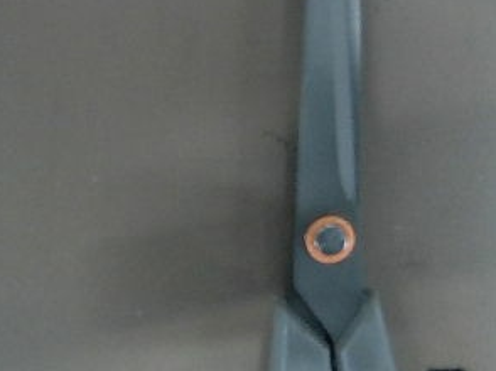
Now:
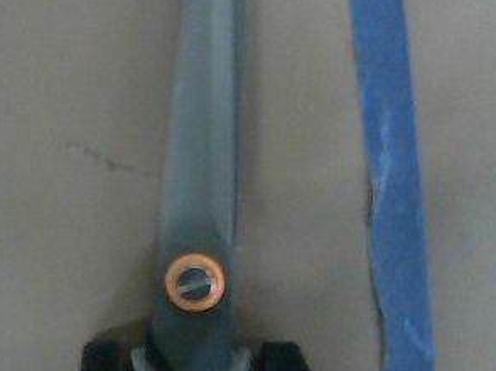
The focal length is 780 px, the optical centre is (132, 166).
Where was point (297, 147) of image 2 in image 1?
[456, 144]
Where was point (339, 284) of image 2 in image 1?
[481, 260]
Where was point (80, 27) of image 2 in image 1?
[285, 36]
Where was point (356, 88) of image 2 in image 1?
out of view
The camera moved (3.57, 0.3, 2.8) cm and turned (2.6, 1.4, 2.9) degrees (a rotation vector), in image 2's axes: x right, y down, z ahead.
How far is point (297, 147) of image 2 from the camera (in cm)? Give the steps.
In image 1: (456, 144)
Lens distortion: small
Corrected for the turn = (456, 144) rotated by (-2.6, -1.4, -2.9) degrees = (433, 164)
Shift in x = 433 − 297 = 136 px
Pixels from centre = 433 − 132 = 301 px
Depth = (focal length × move right − pixels from centre × move ahead) / shift = (780 × 3.57 − 301 × 2.8) / 136 = (2784.6 − 842.8) / 136 = 1941.8 / 136 = 14.3 cm
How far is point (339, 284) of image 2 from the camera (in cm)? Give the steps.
In image 1: (481, 260)
Lens distortion: small
Corrected for the turn = (481, 260) rotated by (-2.6, -1.4, -2.9) degrees = (466, 278)
Shift in x = 466 − 339 = 127 px
Pixels from centre = 466 − 132 = 334 px
Depth = (focal length × move right − pixels from centre × move ahead) / shift = (780 × 3.57 − 334 × 2.8) / 127 = (2784.6 − 935.2) / 127 = 1849.4 / 127 = 14.6 cm
